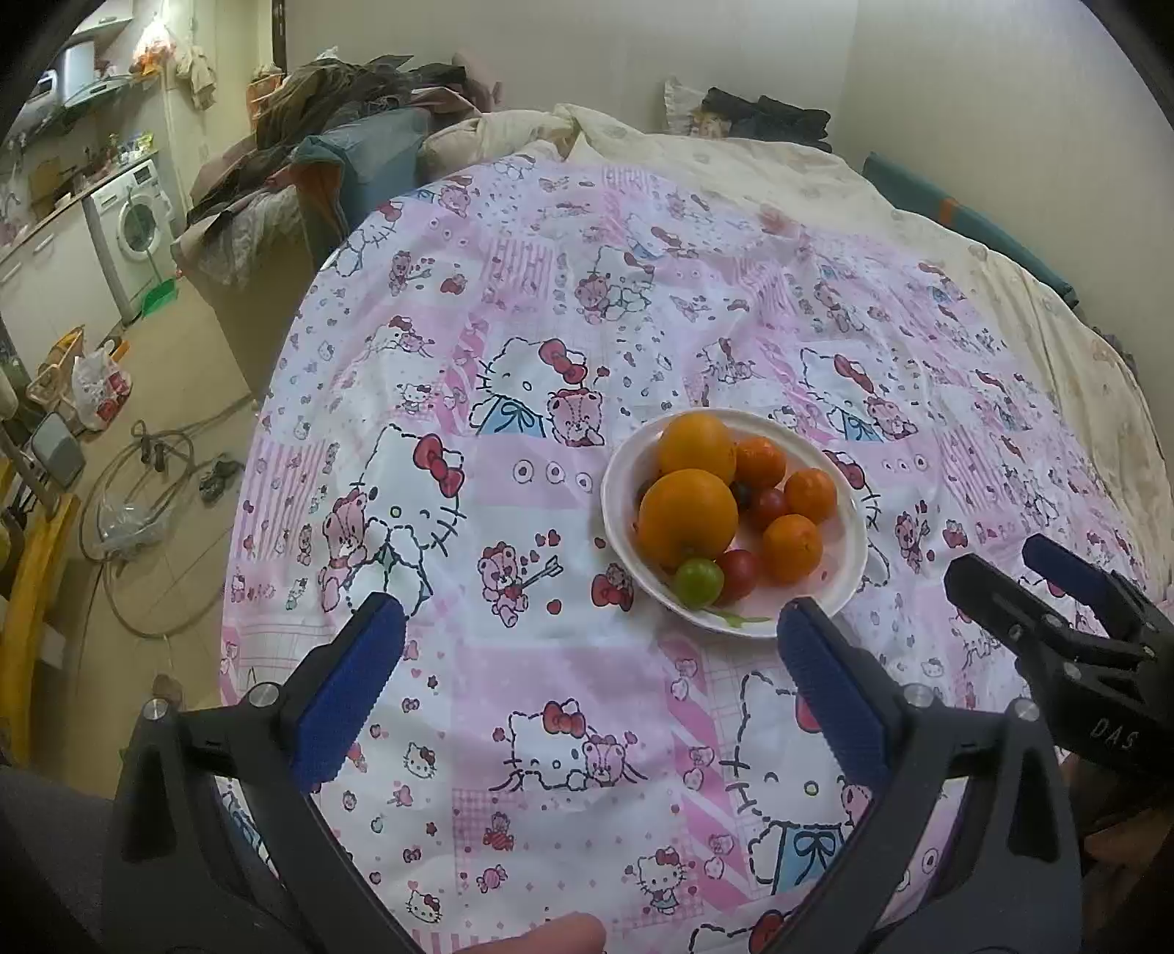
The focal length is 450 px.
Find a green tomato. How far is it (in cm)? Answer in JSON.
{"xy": [698, 581], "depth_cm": 24.7}
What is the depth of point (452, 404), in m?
0.33
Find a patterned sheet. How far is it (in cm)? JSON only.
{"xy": [560, 746], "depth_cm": 20.3}
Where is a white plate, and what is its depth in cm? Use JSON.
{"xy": [837, 574], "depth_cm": 27.5}
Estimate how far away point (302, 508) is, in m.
0.28
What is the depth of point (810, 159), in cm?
99.3
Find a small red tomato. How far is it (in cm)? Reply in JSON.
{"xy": [739, 564], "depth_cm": 27.0}
